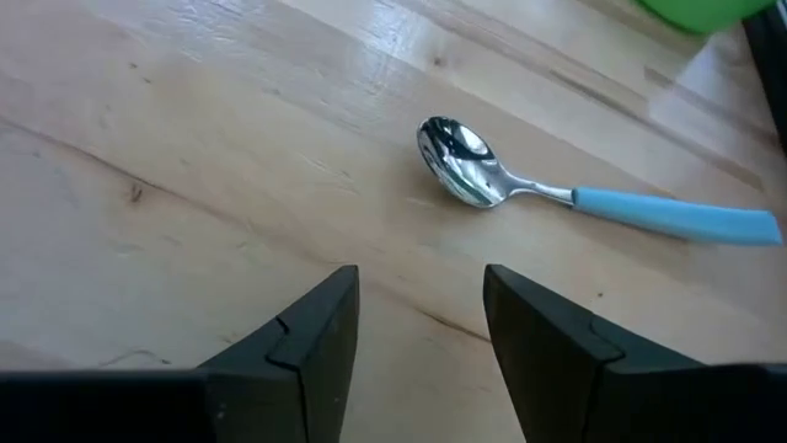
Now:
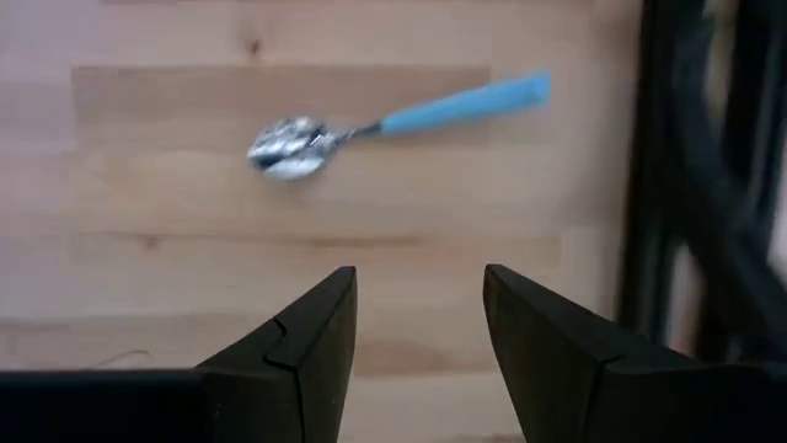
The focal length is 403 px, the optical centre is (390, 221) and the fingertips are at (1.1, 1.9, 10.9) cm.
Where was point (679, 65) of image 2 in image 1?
out of view
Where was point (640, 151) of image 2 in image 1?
out of view
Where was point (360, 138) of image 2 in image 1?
[543, 197]
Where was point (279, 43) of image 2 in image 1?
[461, 71]
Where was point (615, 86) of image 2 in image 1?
out of view
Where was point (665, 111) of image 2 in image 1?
out of view
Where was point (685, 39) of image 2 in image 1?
out of view
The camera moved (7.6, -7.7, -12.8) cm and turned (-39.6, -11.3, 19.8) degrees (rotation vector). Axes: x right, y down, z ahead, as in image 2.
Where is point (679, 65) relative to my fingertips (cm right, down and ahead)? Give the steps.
In image 1: out of view, so can't triangulate
Depth ≈ 21.0 cm
Right of the camera ≈ 15.3 cm
Down from the camera ≈ -8.2 cm
Offset = (right, down, depth) - fingertips = (15.3, -8.2, 21.0) - (1.1, 1.9, 10.9) = (14.2, -10.1, 10.1) cm
Is that point where the fingertips would close? no
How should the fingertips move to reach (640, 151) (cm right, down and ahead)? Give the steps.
In image 1: out of view, so can't triangulate
Depth ≈ 23.0 cm
Right of the camera = (x - centre x) × depth / focal length = (640 - 390) × 23.0 / 403 = 14.3 cm
Down from the camera = (y - centre y) × depth / focal length = (151 - 221) × 23.0 / 403 = -4.0 cm
Offset = (right, down, depth) - fingertips = (14.3, -4.0, 23.0) - (1.1, 1.9, 10.9) = (13.2, -5.9, 12.1) cm
Is that point where the fingertips would close? no
